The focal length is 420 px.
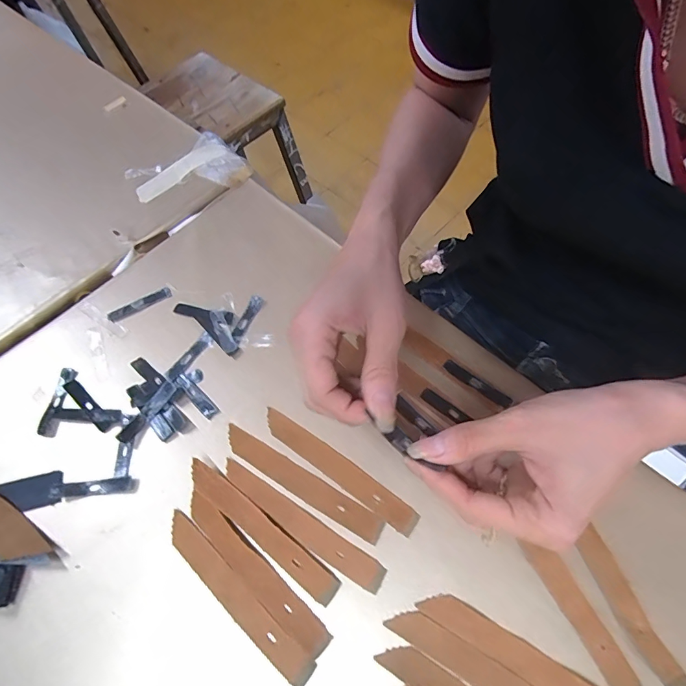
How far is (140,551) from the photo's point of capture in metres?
0.268

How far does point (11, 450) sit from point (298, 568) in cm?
22.6

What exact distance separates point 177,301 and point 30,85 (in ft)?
2.242

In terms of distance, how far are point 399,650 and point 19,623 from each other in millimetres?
229

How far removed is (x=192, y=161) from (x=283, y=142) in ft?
1.833

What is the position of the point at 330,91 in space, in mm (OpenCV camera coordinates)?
(-51, -1020, 1690)

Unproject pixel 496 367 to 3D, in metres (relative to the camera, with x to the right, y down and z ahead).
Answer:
(0.116, 0.018, 0.314)

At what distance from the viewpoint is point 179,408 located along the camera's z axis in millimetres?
310

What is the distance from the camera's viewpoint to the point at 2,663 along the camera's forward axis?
244 mm

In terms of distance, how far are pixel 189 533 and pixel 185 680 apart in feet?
0.252

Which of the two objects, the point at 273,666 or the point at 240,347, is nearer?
the point at 273,666

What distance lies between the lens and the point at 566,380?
34.1cm

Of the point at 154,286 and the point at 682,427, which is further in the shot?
the point at 154,286

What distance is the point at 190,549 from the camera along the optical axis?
266mm

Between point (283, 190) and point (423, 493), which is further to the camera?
point (283, 190)

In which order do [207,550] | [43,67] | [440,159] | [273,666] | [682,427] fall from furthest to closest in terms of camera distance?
[43,67] → [440,159] → [207,550] → [273,666] → [682,427]

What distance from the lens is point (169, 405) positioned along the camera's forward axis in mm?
310

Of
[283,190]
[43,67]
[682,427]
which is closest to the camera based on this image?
[682,427]

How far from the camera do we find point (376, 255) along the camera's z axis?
0.255 meters

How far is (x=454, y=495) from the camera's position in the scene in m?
0.216

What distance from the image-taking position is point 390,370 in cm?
23.8

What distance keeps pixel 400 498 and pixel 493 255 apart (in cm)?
21.4

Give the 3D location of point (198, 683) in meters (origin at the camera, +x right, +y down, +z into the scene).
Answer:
(-0.082, 0.194, 0.238)
